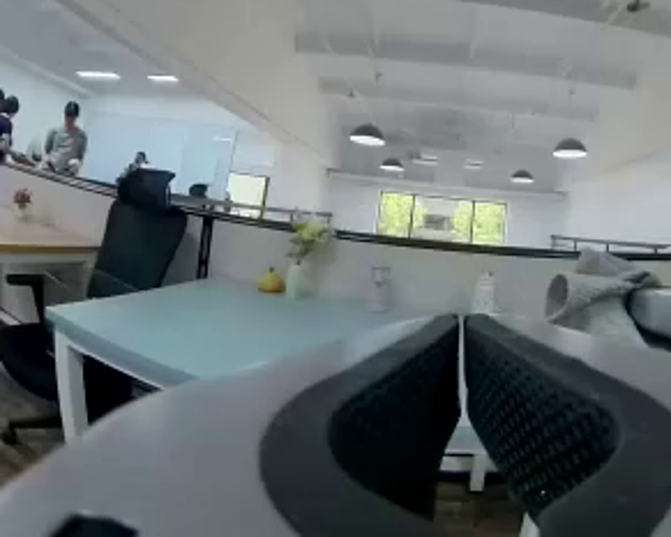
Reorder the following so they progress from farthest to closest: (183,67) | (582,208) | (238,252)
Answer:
(582,208) > (183,67) > (238,252)

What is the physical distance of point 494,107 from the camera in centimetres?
504.1

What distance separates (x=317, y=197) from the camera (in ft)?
21.15

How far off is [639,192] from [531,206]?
189.1 cm

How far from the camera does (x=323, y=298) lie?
1.41 m

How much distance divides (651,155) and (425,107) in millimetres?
3931

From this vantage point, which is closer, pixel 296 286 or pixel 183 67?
pixel 296 286

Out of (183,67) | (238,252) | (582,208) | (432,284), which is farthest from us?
(582,208)

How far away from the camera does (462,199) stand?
572.0 cm

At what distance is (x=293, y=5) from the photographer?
3773mm

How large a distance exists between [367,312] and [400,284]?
0.18 m

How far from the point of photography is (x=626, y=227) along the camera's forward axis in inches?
160.09

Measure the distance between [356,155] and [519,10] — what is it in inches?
157.54

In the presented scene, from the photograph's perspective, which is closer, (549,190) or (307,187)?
(549,190)

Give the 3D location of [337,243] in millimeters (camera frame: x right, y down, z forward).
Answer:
(8, -98, 1430)

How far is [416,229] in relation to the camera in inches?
233.53

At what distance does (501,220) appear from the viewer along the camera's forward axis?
5.50 m

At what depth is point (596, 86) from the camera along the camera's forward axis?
3726 mm

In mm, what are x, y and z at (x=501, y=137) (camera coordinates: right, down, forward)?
(2853, -2218, 5300)

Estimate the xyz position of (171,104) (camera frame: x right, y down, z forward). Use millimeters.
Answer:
(-2932, -2530, 5593)

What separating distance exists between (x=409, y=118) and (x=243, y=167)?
3001 millimetres

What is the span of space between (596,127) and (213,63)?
617.1 cm

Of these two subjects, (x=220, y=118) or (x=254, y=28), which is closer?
(x=254, y=28)
